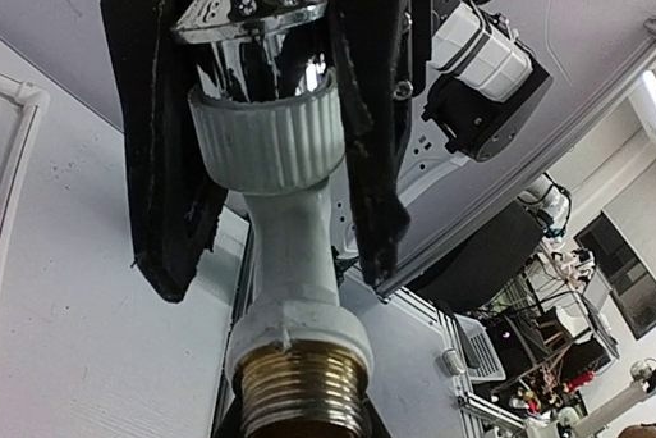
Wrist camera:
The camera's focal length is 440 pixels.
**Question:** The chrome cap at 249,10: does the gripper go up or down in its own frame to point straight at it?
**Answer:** Move the gripper up.

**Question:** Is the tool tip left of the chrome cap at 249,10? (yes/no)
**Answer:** no

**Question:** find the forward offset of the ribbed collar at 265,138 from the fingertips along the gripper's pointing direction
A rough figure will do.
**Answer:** 2 centimetres along the approach axis.

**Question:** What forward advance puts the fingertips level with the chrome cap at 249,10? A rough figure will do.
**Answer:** That'd be 3 centimetres.

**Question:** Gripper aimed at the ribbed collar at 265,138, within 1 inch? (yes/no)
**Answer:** no

